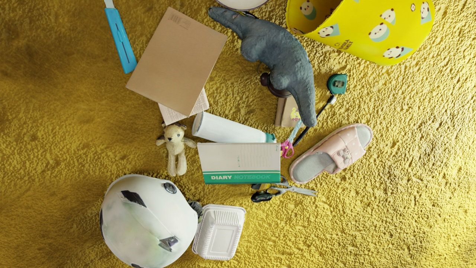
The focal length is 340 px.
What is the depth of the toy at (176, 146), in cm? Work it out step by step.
Opposite edges: (162, 121), (185, 173)
True size: about 14.2 cm
Size in the image = sqrt((185 - 162)^2 + (173 - 121)^2) = 57 px
Distance from the camera = focal length * true size / size in the image = 340 * 14.2 / 57 = 84.7 cm
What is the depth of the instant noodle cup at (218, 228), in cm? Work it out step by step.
Opposite edges: (226, 205), (211, 259)
True size: about 16.5 cm
Size in the image = sqrt((226 - 211)^2 + (259 - 205)^2) = 56 px
Distance from the camera = focal length * true size / size in the image = 340 * 16.5 / 56 = 100.2 cm
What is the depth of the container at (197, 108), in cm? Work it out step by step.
Opposite edges: (161, 115), (207, 99)
True size: about 11.5 cm
Size in the image = sqrt((207 - 161)^2 + (115 - 99)^2) = 49 px
Distance from the camera = focal length * true size / size in the image = 340 * 11.5 / 49 = 79.8 cm
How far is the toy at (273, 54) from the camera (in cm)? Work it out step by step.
Opposite edges: (212, 6), (317, 123)
True size: about 35.6 cm
Size in the image = sqrt((317 - 212)^2 + (123 - 6)^2) = 157 px
Distance from the camera = focal length * true size / size in the image = 340 * 35.6 / 157 = 77.1 cm
